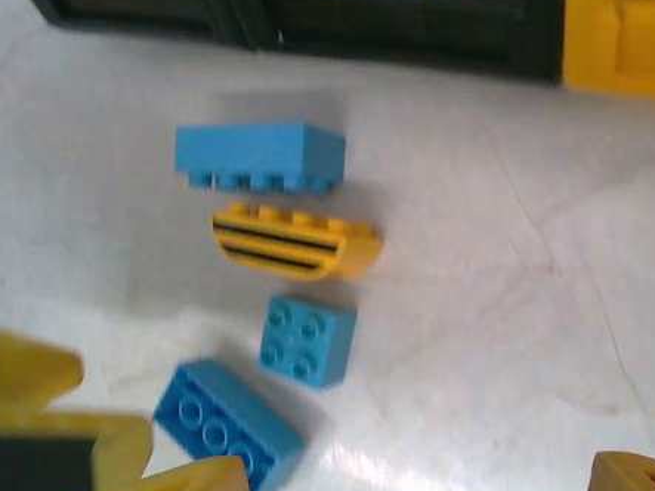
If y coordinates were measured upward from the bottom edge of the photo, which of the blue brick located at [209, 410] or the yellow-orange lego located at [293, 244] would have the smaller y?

The blue brick

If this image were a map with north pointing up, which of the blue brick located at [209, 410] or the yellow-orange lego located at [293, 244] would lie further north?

The yellow-orange lego

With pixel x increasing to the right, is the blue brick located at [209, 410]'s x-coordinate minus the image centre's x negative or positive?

Negative

